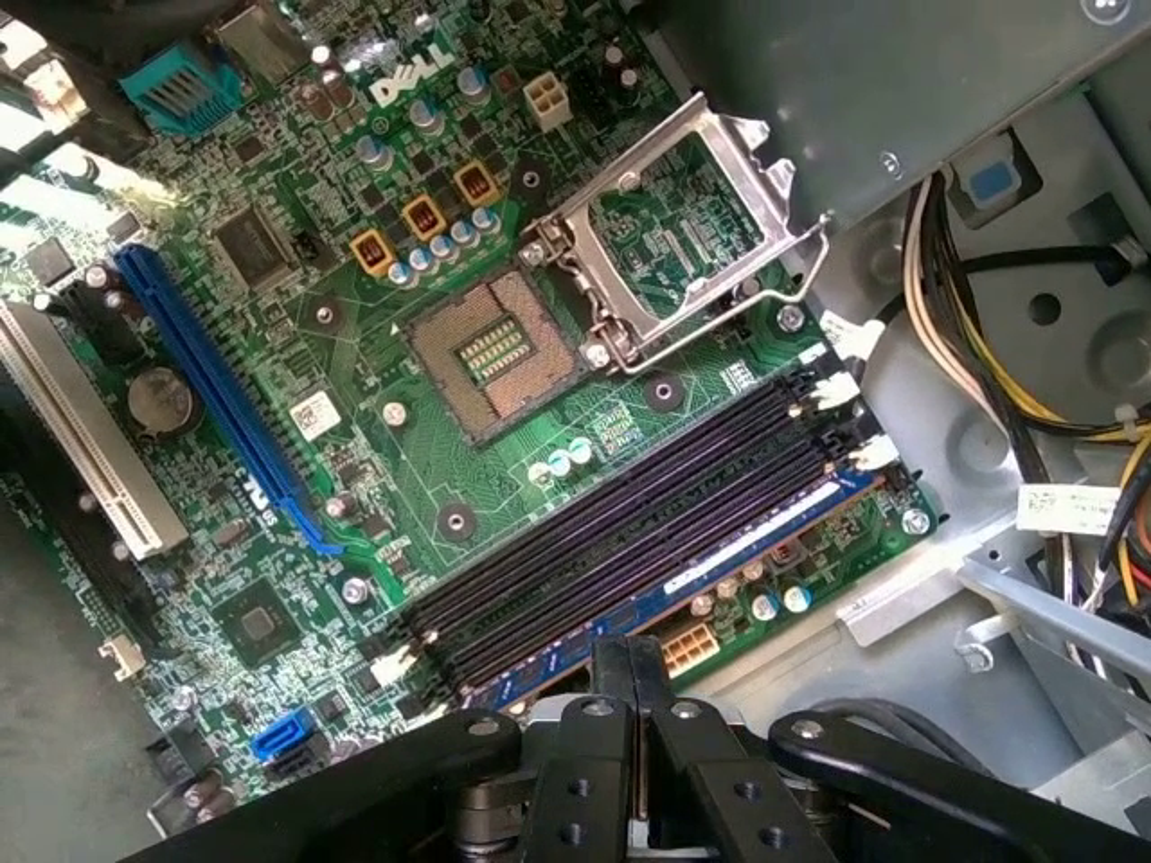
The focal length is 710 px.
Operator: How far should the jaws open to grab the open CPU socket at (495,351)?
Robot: 4.0 cm
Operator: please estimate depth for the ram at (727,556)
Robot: 19.1 cm
